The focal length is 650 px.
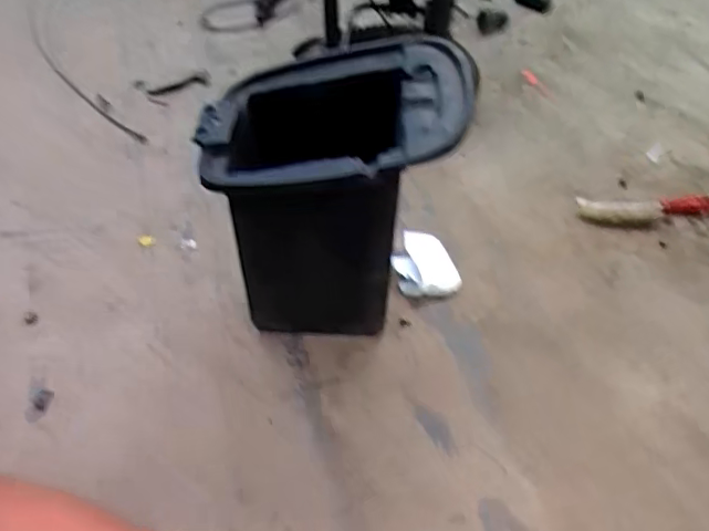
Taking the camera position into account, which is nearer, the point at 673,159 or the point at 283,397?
the point at 283,397

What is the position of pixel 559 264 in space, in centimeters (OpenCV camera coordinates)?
(29.9, -0.1, 94.7)

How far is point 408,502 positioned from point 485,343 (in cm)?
24.1

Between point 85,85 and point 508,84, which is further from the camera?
point 85,85

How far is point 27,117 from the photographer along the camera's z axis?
116.2cm

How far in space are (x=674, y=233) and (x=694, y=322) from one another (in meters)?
0.163

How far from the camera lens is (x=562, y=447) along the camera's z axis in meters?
0.769

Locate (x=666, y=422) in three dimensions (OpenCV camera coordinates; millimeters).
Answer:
(379, 190, 790)

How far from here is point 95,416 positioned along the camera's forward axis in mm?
799

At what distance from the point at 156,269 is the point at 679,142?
876 mm

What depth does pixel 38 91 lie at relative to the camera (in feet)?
3.863

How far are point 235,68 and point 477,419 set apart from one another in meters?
0.723

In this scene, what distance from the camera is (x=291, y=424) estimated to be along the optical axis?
0.792 metres

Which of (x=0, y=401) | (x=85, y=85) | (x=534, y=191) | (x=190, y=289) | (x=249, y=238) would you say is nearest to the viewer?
(x=249, y=238)

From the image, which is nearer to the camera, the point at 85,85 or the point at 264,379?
the point at 264,379

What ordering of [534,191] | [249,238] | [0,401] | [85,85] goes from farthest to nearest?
1. [85,85]
2. [534,191]
3. [0,401]
4. [249,238]

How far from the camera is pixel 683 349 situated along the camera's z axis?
852 millimetres

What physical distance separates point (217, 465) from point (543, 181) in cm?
65.8

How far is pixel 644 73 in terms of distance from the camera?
1248 millimetres

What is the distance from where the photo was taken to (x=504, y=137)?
1.077 meters

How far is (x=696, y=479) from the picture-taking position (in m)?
0.741

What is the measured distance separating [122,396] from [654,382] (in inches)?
26.57

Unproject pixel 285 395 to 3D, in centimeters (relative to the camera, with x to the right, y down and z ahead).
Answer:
(-8.6, 16.3, 81.4)
